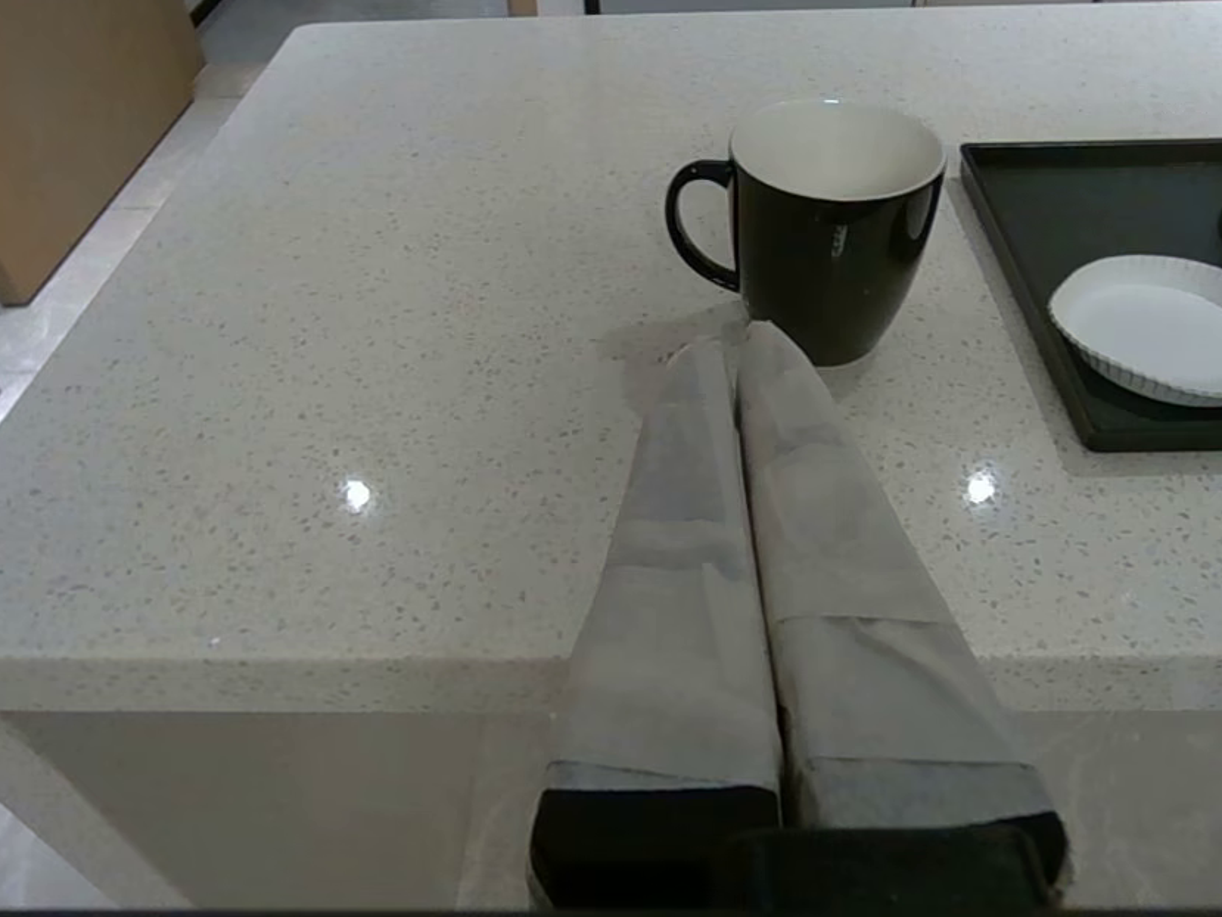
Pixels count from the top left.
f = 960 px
Question: the mug near (829, 171) how wide
No need to be exact. Tell me briefly.
Answer: 10 cm or so.

Question: Estimate the camera's range to the tray near (1085, 201). No need to be exact. Tell me briefly.
Answer: Maybe 55 cm.

Question: What depth would a depth sensor at the camera report for the mug near (829, 171)? No need to be exact. Answer in a sentence.
Answer: It's roughly 45 cm from the lens.

Question: How far from the mug near (829, 171) is the tray near (1085, 201)? No need to be exact. Answer in a sentence.
Answer: I get 20 cm.

